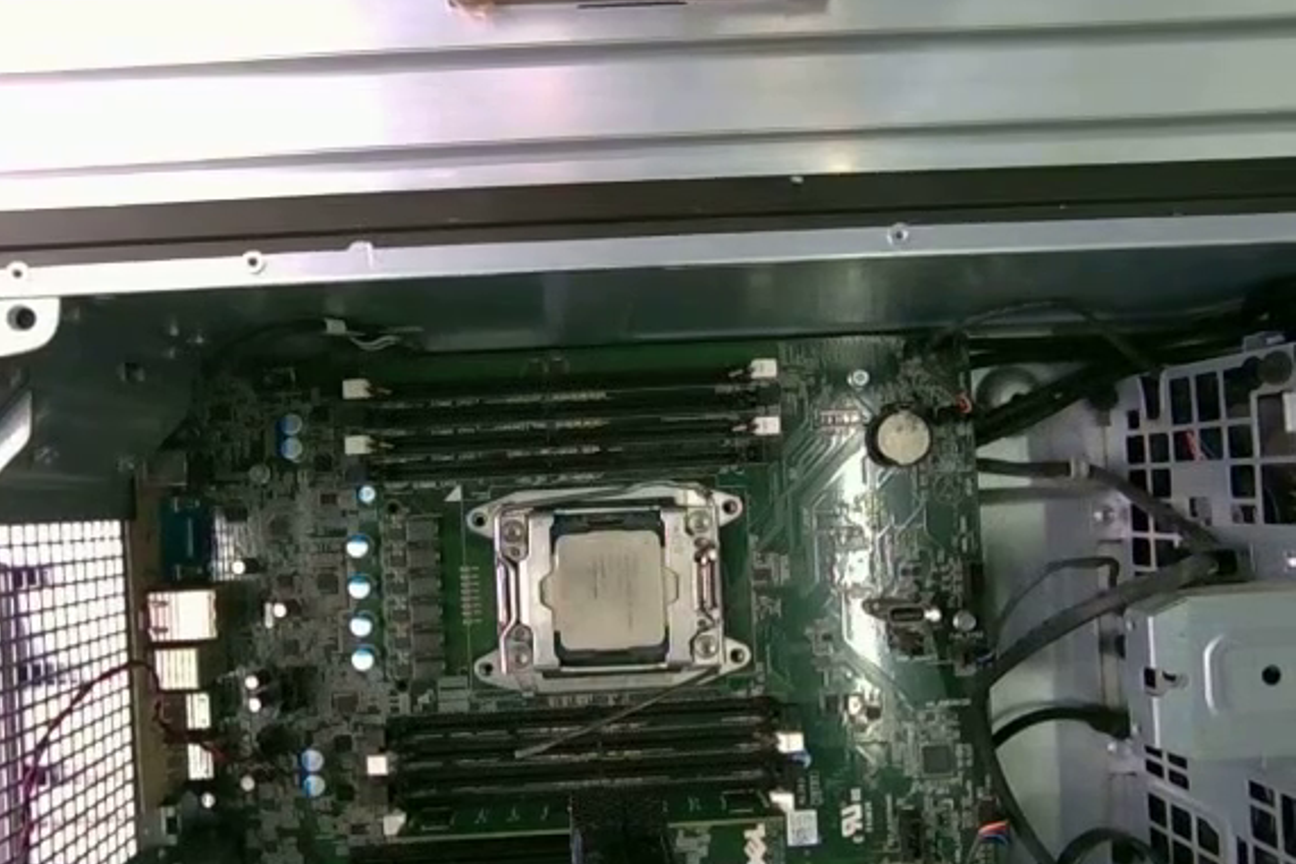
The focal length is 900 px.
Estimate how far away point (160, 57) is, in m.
0.19
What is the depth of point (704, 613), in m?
0.33
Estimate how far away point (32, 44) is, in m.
0.19
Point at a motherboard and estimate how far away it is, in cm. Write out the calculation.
Location: (520, 583)
Opposite edges: (224, 651), (984, 634)
Size in the image = √((984 - 224)² + (651 - 634)²) = 760 px
Real size ≈ 28.6 cm
Depth = focal length × real size / size in the image = 900 × 28.6 / 760 = 33.9 cm
